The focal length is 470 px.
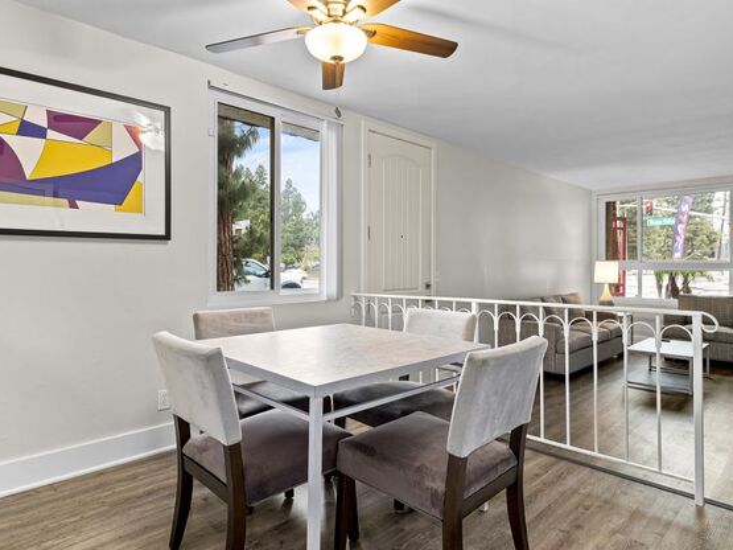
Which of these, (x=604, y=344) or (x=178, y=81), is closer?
(x=178, y=81)

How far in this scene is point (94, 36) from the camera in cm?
241

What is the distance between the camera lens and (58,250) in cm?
231

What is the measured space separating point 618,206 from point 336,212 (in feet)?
17.8

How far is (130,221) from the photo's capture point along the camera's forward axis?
2530 mm

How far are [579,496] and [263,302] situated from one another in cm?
211

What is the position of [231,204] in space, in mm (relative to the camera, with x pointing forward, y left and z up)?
(3076, 887, 465)

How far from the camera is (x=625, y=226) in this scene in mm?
7040

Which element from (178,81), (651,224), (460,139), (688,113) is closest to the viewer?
(178,81)

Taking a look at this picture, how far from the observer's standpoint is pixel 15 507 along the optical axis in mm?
2065

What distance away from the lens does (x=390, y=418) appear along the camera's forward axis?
2.05 m

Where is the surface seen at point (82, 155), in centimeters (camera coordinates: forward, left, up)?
(236, 144, 61)

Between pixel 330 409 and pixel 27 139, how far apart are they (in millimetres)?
1924

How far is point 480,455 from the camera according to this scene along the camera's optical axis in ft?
4.99

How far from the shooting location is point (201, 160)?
2841 millimetres

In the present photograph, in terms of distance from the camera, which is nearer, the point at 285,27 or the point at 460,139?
the point at 285,27

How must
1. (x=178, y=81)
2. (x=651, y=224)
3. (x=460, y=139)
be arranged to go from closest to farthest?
1. (x=178, y=81)
2. (x=460, y=139)
3. (x=651, y=224)

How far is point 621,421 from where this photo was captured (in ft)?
10.8

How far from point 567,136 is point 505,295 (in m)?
1.89

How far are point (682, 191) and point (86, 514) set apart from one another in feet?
24.1

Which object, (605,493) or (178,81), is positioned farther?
(178,81)

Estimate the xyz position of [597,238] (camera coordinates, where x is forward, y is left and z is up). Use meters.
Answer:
(7.29, -3.59, 0.56)

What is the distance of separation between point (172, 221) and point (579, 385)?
3.69 meters
